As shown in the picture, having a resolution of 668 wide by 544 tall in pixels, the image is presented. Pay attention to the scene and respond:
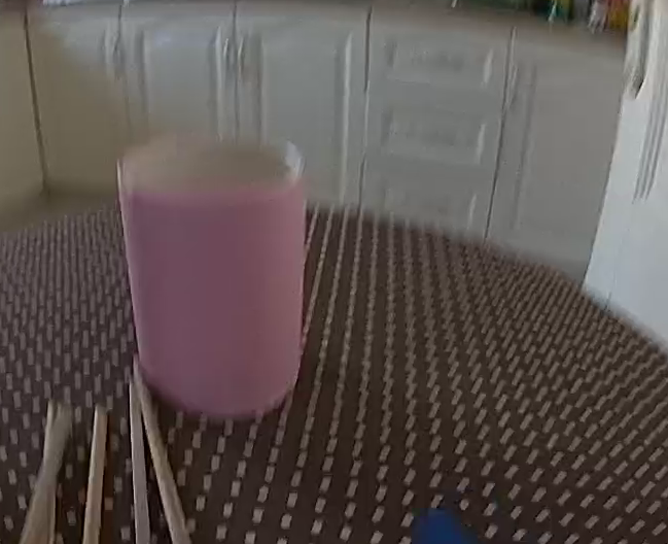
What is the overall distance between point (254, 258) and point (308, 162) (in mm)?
1746

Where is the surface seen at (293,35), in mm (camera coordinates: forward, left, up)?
(1786, 93, 691)

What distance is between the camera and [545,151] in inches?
69.11

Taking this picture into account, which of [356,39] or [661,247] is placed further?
[356,39]

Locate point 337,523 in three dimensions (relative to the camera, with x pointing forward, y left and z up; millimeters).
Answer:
(233, -4, -96)

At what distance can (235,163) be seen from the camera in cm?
29.6

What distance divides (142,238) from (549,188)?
1.723 metres

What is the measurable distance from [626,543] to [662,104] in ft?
2.023

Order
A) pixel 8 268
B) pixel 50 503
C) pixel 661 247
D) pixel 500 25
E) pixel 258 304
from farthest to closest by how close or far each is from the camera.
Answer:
1. pixel 500 25
2. pixel 661 247
3. pixel 8 268
4. pixel 258 304
5. pixel 50 503

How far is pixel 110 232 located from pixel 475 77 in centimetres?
148.0

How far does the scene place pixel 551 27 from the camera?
5.295 ft

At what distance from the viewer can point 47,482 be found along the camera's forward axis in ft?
0.740

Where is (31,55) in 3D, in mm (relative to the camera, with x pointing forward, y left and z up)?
(2004, 1031, 804)

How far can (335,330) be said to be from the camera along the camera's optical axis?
354 mm

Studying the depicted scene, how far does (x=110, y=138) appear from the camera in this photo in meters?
2.094

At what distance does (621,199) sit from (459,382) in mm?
611

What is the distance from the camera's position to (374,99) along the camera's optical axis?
5.970 feet

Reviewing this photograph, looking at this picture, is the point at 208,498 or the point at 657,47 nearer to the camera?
the point at 208,498

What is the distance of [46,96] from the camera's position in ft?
6.802

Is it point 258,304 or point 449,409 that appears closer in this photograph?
point 258,304

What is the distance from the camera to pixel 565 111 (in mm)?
1682

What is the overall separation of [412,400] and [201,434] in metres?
0.104

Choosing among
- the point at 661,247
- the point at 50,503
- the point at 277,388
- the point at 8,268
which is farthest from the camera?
the point at 661,247
